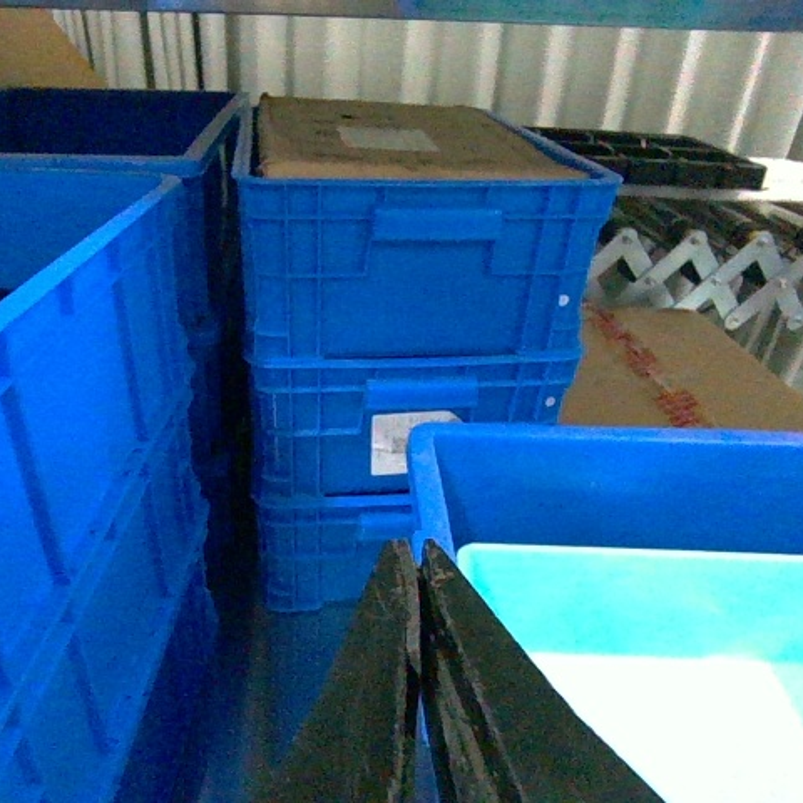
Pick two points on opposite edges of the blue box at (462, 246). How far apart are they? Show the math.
Actual size ≈ 29.9 cm
Opposite edges: (243, 237), (592, 252)
Size in pixels = √((592 - 243)² + (252 - 237)²) = 349 px
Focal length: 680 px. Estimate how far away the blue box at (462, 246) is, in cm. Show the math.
Depth = focal length · actual size / size in pixels = 680 · 29.9 / 349 = 58.3 cm
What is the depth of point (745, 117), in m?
1.484
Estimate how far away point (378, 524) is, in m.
0.698
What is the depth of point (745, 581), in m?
0.466
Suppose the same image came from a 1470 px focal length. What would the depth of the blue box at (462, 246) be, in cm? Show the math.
Depth = focal length · actual size / size in pixels = 1470 · 29.9 / 349 = 125.9 cm
